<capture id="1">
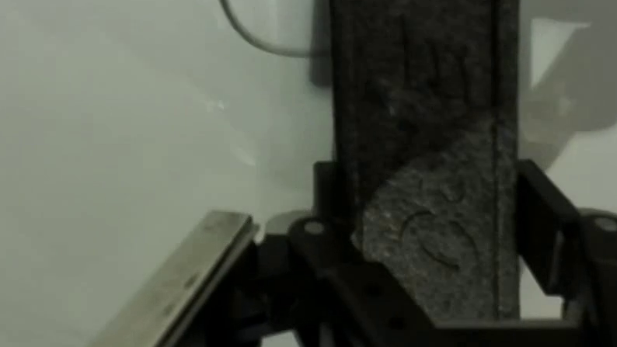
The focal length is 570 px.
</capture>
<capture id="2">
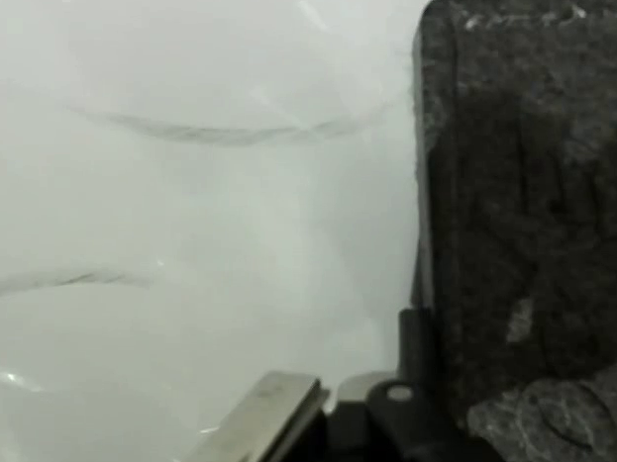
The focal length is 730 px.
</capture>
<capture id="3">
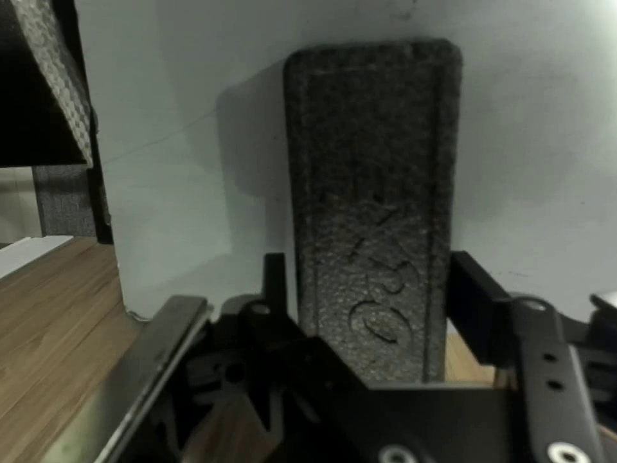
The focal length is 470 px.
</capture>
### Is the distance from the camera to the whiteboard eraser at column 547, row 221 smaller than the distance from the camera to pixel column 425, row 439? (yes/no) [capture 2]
No.

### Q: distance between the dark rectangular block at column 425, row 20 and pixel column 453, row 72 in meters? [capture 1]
0.016 meters.

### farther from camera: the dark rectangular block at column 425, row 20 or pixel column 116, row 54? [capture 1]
Pixel column 116, row 54.

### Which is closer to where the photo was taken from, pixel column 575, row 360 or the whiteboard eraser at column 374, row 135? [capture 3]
Pixel column 575, row 360.

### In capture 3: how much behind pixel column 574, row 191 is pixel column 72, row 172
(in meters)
1.014 meters.

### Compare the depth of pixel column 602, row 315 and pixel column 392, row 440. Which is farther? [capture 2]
Pixel column 602, row 315.

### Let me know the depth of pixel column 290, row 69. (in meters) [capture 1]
0.185 meters.

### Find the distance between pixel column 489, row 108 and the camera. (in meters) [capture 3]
0.162 meters.

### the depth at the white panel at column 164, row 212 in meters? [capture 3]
0.185 meters.

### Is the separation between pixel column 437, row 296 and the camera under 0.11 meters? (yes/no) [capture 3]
No.

